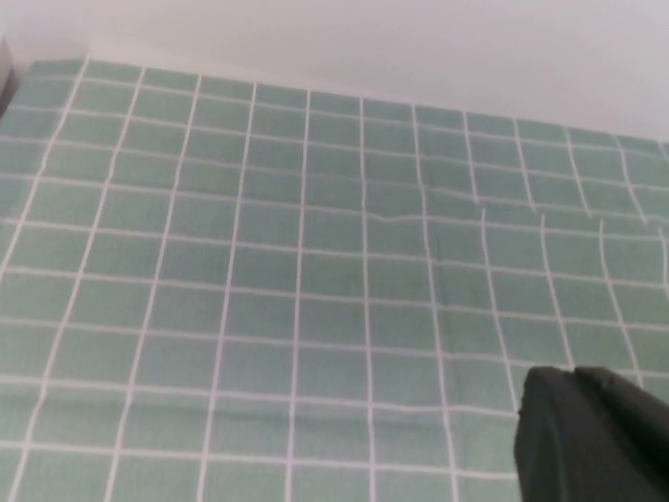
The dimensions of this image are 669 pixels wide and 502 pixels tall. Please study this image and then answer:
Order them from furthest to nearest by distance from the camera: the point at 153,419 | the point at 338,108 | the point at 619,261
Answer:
1. the point at 338,108
2. the point at 619,261
3. the point at 153,419

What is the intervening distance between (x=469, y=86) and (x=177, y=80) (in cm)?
28.2

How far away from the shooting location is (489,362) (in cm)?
44.6

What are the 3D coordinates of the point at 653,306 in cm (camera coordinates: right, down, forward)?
(25.5, 3.8, 50.2)

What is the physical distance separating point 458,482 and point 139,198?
31.5 centimetres

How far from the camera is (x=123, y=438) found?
0.382 m

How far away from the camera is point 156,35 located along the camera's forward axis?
0.589m

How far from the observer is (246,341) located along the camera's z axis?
1.423ft

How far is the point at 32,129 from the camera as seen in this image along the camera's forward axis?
533 mm

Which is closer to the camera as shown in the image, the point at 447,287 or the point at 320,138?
the point at 447,287

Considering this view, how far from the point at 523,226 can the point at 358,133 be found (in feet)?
0.569

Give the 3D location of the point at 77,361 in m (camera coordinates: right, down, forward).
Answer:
(-0.160, 0.065, 0.407)

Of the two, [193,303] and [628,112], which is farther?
[628,112]

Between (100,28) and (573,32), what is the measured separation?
42.7cm

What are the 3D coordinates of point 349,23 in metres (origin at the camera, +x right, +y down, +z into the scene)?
(0.019, -0.211, 0.571)

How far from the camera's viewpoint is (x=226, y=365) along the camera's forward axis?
420 mm

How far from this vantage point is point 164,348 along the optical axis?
0.422 metres

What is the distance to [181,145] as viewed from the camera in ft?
1.796

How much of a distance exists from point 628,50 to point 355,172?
27.5 cm

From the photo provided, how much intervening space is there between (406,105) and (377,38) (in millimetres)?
78

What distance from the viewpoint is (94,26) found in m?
0.583

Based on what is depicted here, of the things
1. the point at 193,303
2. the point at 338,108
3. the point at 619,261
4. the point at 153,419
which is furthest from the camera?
the point at 338,108

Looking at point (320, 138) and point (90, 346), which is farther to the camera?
point (320, 138)
